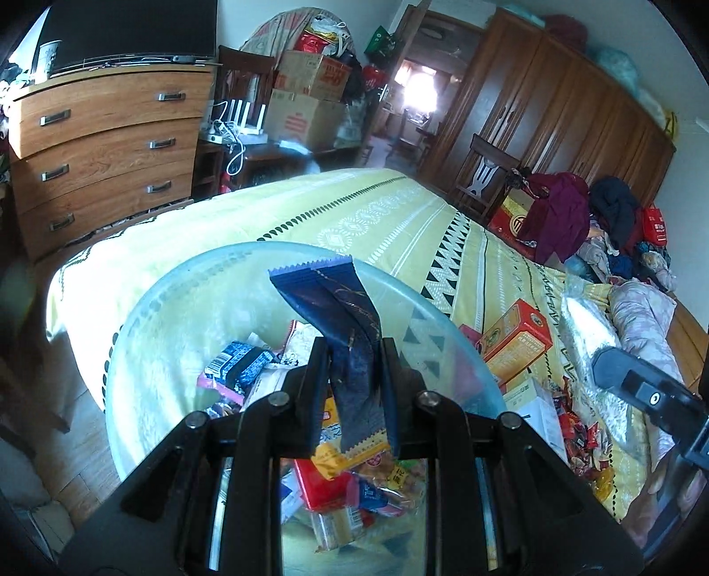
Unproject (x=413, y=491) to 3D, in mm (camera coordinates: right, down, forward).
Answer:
(57, 189, 187)

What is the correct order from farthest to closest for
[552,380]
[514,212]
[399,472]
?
[514,212] > [552,380] > [399,472]

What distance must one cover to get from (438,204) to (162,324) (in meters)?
1.183

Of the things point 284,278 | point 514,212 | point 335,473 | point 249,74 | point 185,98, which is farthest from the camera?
point 514,212

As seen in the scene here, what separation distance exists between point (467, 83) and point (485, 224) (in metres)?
1.147

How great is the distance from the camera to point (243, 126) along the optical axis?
1.127m

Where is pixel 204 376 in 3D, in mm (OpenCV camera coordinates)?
(-148, 96, 236)

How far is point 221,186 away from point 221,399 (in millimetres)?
1270

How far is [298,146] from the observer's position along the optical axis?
1.396 metres

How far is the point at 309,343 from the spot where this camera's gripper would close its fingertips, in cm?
17.6

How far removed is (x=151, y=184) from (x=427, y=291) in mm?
1019

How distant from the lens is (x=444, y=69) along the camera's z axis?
2.047m

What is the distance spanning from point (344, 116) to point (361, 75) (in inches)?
17.47

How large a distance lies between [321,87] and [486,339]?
5.100 ft

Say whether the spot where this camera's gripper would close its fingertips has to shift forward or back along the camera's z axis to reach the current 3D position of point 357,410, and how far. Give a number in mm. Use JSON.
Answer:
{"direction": "back", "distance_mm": 26}

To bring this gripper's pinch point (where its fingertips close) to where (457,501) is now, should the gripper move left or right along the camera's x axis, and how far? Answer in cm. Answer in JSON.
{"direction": "right", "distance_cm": 2.3}

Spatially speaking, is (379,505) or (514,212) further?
(514,212)

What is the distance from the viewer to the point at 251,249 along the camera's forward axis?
0.871 ft

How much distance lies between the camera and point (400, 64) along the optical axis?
69.98 inches

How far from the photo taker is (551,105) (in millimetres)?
1285

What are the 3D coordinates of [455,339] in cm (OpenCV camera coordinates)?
(12.5, 6.7, 30.0)

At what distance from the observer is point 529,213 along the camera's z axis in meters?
1.422

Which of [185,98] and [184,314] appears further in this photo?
[185,98]

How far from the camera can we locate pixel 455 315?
1.821 feet

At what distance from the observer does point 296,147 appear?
1.399 m

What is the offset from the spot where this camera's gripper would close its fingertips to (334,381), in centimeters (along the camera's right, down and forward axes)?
(-0.6, 0.5, -2.7)
